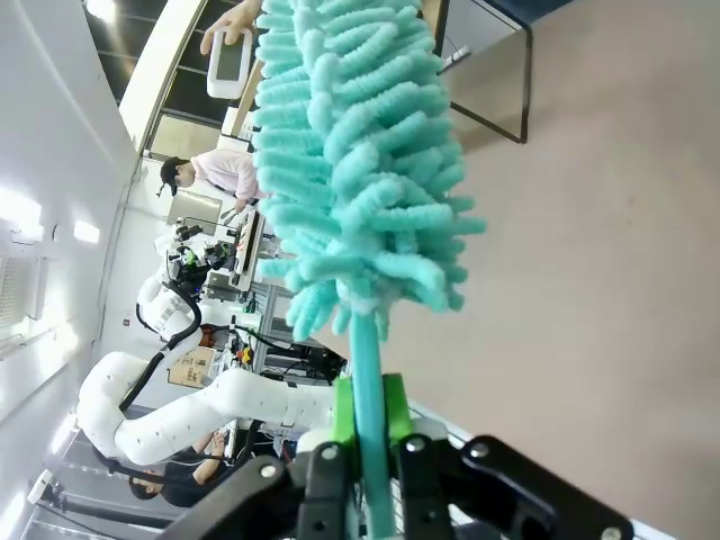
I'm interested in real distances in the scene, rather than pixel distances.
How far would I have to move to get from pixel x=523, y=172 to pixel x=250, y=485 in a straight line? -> Straight line: 525mm.
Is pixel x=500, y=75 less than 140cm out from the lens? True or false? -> True
